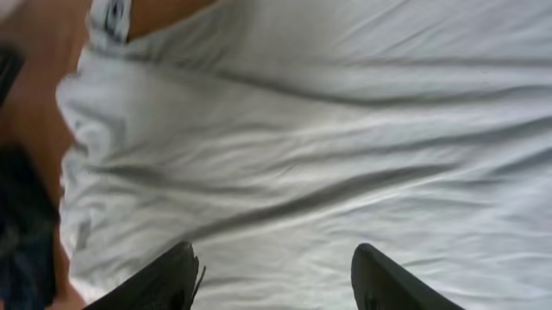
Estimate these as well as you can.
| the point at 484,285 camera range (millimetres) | 186 |
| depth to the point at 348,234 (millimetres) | 229 |
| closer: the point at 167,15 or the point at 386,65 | point at 386,65 |
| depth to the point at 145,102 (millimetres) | 340 |
